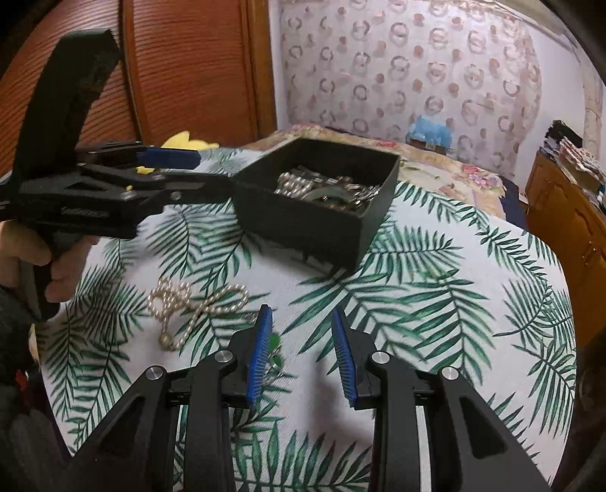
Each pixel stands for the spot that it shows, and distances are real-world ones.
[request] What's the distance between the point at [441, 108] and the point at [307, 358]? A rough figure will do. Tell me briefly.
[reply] Approximately 207 cm.
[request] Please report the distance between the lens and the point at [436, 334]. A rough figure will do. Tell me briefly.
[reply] Approximately 14 cm.
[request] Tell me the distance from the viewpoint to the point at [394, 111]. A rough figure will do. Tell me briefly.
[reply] Estimated at 158 cm.
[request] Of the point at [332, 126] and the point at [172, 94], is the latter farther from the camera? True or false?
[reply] false
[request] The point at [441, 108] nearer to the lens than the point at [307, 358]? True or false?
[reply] false
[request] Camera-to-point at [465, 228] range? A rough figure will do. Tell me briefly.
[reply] 21 cm.
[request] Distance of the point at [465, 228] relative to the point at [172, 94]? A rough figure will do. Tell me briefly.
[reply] ~114 cm
